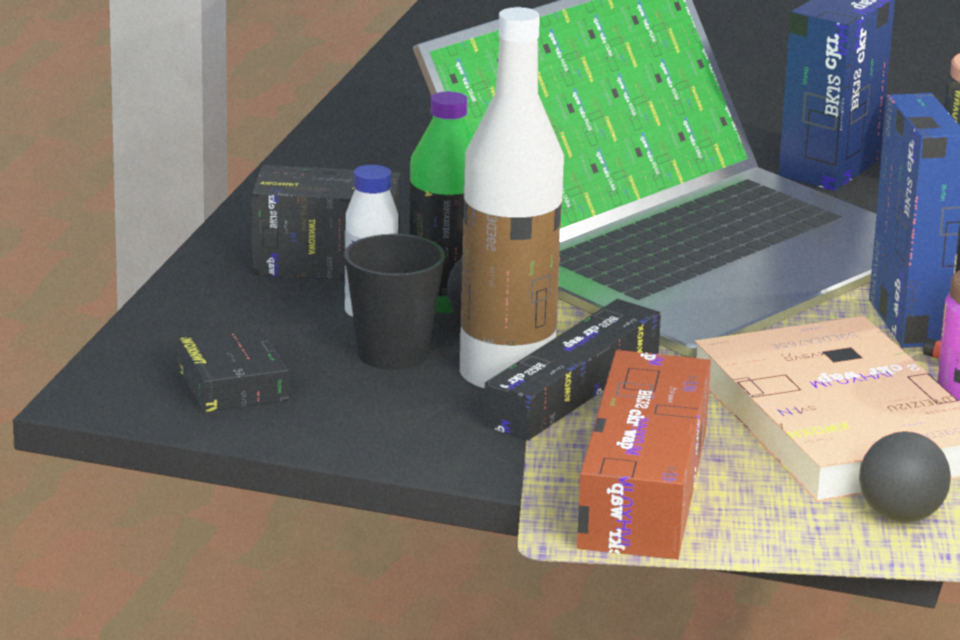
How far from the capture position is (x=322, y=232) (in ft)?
8.504

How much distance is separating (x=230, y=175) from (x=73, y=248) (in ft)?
1.079

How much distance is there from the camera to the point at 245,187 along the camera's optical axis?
2.783 m

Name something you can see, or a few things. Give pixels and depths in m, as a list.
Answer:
- laptop (663,174): 2.753 m
- cup (393,297): 2.421 m

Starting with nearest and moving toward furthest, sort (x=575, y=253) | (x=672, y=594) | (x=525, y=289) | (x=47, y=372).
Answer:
(x=525, y=289)
(x=575, y=253)
(x=672, y=594)
(x=47, y=372)

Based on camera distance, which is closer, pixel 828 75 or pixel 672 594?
pixel 828 75

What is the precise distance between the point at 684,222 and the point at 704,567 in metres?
0.579

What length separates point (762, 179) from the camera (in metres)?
2.799

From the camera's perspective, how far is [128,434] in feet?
7.704

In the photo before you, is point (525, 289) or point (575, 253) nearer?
point (525, 289)

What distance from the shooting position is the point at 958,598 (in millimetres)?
3402

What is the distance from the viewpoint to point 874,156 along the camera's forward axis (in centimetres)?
286.7

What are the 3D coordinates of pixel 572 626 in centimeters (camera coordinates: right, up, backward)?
(10.0, -33.1, -332.7)

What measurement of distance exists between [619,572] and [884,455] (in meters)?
1.229

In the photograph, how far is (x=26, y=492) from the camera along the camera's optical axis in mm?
3562

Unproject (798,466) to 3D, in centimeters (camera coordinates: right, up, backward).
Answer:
(23.8, -11.0, -230.6)

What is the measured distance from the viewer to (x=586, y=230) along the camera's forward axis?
2684 mm

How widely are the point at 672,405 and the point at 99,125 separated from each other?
2431mm
